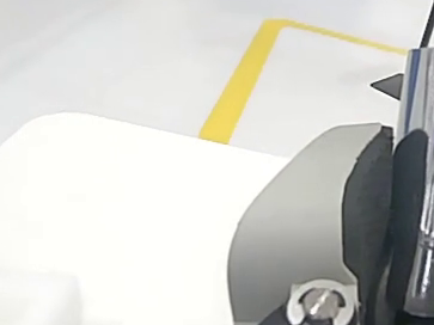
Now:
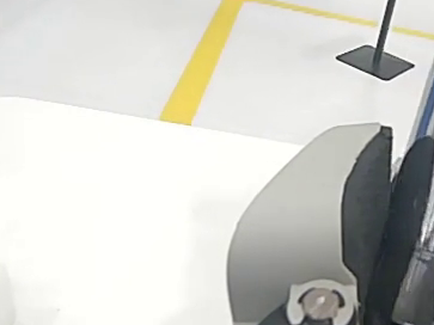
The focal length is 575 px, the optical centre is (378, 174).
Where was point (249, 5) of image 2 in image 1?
[287, 30]
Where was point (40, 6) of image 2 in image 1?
[87, 23]
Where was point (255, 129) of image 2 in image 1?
[289, 152]
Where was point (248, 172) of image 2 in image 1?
hidden
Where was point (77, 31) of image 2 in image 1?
[121, 48]
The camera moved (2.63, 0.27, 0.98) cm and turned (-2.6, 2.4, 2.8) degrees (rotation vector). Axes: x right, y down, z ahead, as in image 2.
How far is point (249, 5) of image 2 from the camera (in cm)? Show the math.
In image 1: (287, 30)
Lens distortion: small
With the camera's turn undone = (287, 30) rotated by (2.6, -2.4, -2.8) degrees = (253, 6)
Parallax in x = 253 − 249 = 4 px, too small to triangulate
Estimated depth ≈ 289.2 cm
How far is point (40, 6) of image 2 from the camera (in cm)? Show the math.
In image 1: (87, 23)
Lens distortion: too large to triangulate
Estimated depth ≈ 232.2 cm
